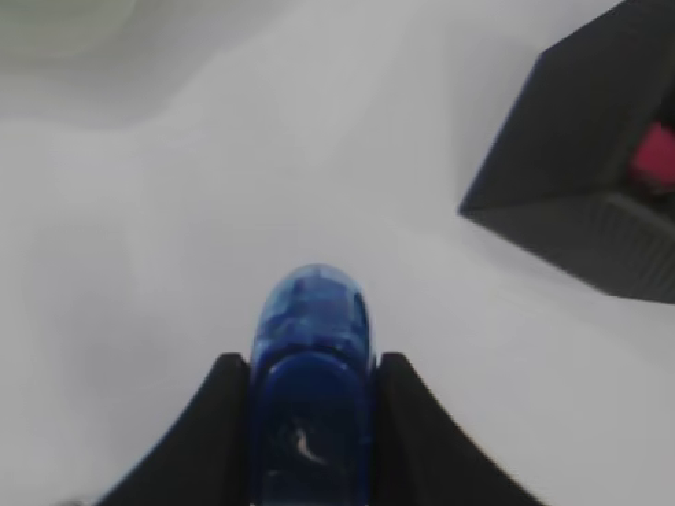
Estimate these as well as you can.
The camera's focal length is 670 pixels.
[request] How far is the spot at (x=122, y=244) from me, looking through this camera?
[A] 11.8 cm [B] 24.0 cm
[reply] [B] 24.0 cm
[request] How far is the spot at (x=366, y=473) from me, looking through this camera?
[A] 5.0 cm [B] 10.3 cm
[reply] [B] 10.3 cm
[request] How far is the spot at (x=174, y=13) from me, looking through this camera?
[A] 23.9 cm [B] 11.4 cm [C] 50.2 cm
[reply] [A] 23.9 cm
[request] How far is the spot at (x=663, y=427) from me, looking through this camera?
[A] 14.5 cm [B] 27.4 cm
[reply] [B] 27.4 cm
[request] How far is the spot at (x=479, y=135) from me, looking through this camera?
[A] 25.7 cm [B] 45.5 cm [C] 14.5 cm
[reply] [A] 25.7 cm
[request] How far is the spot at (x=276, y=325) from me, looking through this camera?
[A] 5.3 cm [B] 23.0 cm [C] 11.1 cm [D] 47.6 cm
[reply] [C] 11.1 cm
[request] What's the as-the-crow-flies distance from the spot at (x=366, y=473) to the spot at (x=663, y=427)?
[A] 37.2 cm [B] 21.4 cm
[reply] [B] 21.4 cm
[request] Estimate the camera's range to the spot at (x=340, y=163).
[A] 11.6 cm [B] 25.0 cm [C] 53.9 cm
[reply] [B] 25.0 cm
